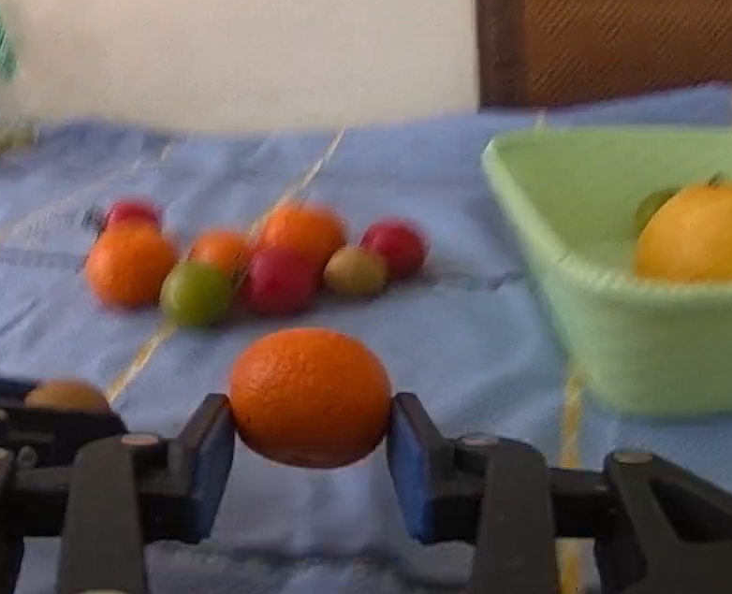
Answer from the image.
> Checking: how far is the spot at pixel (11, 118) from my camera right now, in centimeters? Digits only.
58.2
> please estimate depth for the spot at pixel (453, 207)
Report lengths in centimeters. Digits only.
38.0
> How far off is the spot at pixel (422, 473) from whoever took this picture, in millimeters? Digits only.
106
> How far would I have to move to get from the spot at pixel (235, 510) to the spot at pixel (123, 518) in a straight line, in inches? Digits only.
4.5
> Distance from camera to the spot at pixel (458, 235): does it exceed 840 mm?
no
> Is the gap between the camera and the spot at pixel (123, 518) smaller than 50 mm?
no
